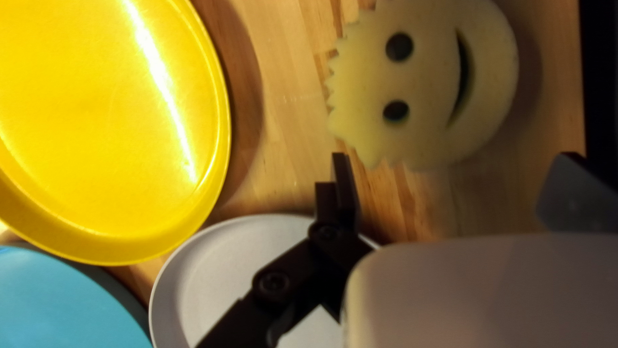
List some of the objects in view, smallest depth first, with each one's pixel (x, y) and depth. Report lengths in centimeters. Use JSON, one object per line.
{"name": "yellow smiley face sponge", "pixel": [421, 84], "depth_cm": 18.2}
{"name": "yellow plate", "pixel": [115, 129], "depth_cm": 26.2}
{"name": "white plate", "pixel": [215, 268], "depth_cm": 29.1}
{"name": "blue plate", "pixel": [46, 301], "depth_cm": 33.9}

